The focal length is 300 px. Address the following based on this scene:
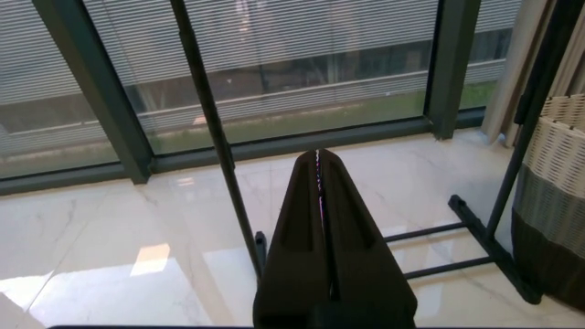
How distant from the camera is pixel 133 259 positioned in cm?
108.6

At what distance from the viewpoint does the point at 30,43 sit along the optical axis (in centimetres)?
120.8

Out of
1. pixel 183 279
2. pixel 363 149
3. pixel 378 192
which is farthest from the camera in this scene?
pixel 363 149

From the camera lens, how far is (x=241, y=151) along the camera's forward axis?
153.2cm

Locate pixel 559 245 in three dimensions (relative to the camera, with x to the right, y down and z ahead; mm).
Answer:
(662, 188, 722)

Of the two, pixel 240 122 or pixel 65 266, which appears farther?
pixel 240 122

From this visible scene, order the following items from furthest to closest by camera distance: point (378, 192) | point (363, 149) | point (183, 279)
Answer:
point (363, 149) > point (378, 192) > point (183, 279)

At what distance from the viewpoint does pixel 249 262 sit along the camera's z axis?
1.02 metres

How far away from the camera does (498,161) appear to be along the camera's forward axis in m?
1.31

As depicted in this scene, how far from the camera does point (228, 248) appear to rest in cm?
108.1

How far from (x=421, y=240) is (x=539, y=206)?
0.37m

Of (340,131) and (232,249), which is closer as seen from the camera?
(232,249)

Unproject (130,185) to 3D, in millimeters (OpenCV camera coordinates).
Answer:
(-776, 87, 1461)

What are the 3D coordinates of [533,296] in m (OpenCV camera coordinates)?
(0.668, 0.349, 0.807)

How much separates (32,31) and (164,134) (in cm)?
63.4

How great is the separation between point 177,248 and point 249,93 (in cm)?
76.9

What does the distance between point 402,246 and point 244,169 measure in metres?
0.81

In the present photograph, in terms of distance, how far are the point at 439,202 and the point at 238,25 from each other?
110.1cm

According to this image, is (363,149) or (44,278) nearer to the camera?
(44,278)

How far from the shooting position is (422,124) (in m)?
1.55

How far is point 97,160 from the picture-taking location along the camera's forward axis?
1.53 m

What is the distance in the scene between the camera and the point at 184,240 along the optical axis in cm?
113.1

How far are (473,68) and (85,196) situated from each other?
78.28 inches
